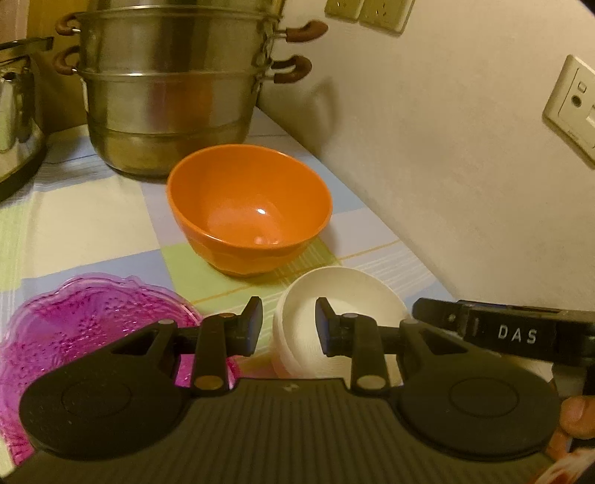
**Which one is closer up, the spot at (75, 141) or the spot at (510, 211)?**
Closer: the spot at (510, 211)

**Along the camera's depth axis, how much farther is the spot at (369, 220) than the spot at (90, 246)? In cm, please.**
By about 14.4 centimetres.

**Assess if the spot at (453, 296) is at a larger distance from the camera than the spot at (379, 214).**
no

**Estimate the camera's range to the spot at (415, 73). In cm, please.**
That's 29.5 centimetres.

